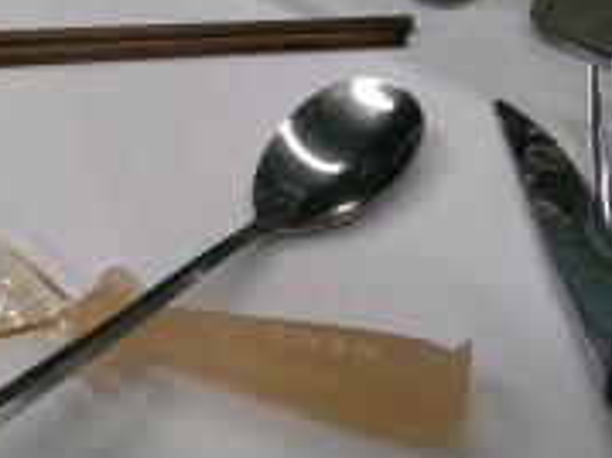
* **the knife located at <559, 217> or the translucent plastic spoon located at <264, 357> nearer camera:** the translucent plastic spoon
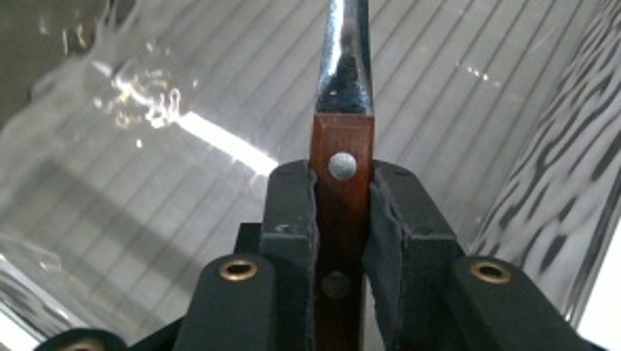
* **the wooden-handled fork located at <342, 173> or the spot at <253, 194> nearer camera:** the wooden-handled fork located at <342, 173>
